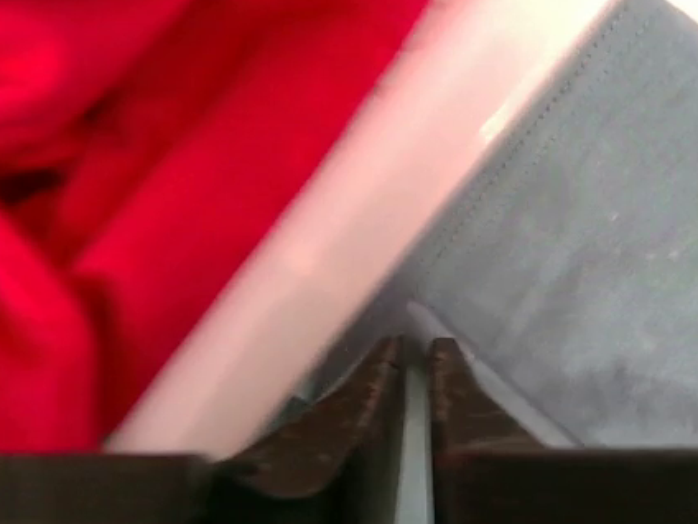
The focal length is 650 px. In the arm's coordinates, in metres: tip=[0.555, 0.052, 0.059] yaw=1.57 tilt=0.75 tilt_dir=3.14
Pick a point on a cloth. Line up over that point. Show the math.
Cloth: at (63, 238)
Going straight down, the gripper lands at: (422, 320)
Gap right in the image ~ -0.081 m
Gap up in the image ~ 0.026 m
Image right, in the arm's axes = (cos(yaw), sin(yaw)) = (cos(1.57), sin(1.57)) = (0.001, 1.000)
Image up, in the arm's axes = (-sin(yaw), cos(yaw)) = (-1.000, 0.001)
Move = gap right * image right + gap up * image up = -0.081 * (0.001, 1.000) + 0.026 * (-1.000, 0.001) = (-0.026, -0.081) m
Target = tip + move = (0.555, 0.052) + (-0.026, -0.081) = (0.529, -0.029) m
Length of the move = sqrt((-0.026)**2 + (-0.081)**2) = 0.085 m
Already lined up (within 0.02 m)? 0.085 >= 0.02, so no
